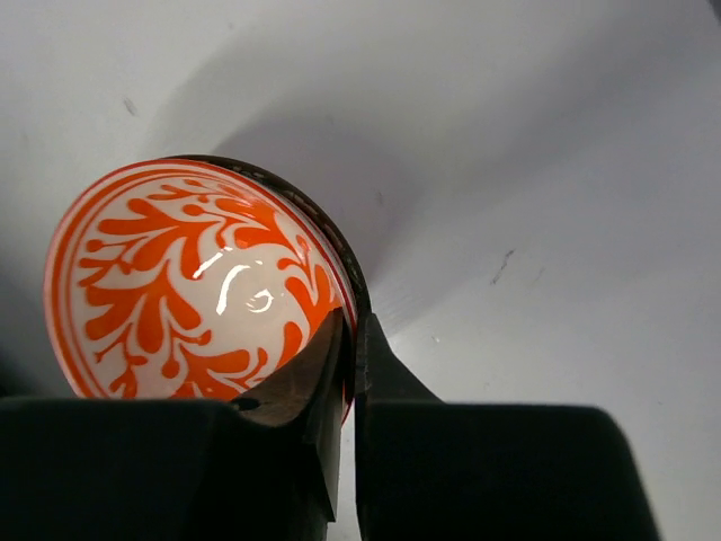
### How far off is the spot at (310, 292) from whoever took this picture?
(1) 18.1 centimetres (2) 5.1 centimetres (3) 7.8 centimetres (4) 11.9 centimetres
1

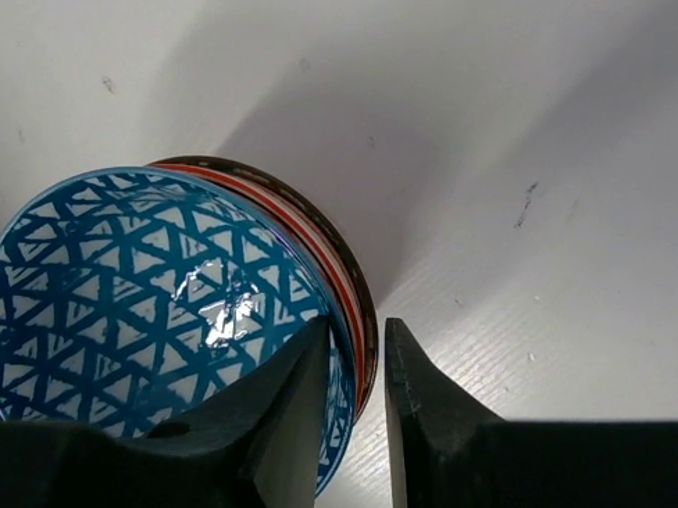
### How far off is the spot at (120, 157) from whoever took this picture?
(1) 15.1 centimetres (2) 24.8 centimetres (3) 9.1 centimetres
2

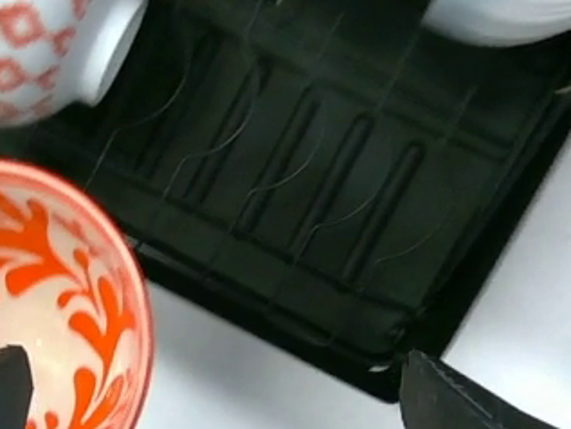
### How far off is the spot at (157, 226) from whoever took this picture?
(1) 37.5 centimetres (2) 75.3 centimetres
1

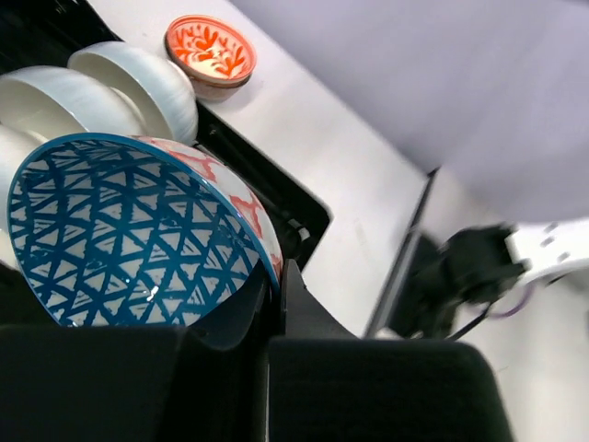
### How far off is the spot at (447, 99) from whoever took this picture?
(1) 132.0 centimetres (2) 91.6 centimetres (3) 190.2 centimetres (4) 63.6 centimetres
4

